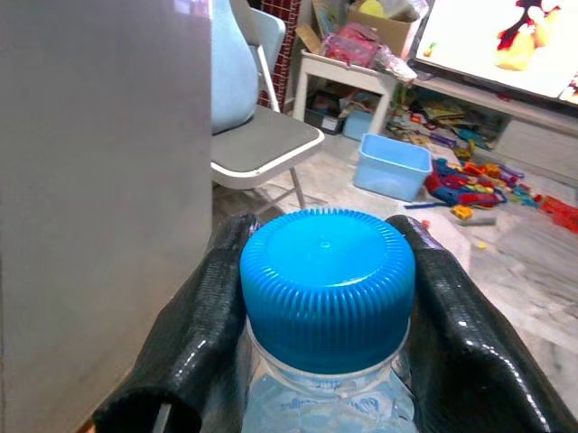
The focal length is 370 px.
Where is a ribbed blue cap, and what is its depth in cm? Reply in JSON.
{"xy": [328, 274], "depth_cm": 6.2}
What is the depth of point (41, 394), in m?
0.468
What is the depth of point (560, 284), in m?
1.312
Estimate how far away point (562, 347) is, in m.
1.089
